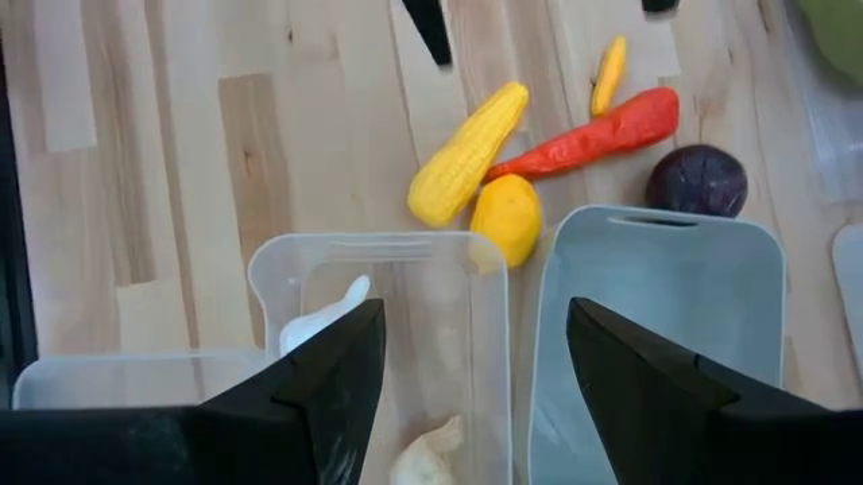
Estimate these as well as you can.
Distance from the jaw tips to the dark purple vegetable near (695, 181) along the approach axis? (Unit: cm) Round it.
19

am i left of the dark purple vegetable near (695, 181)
Yes.

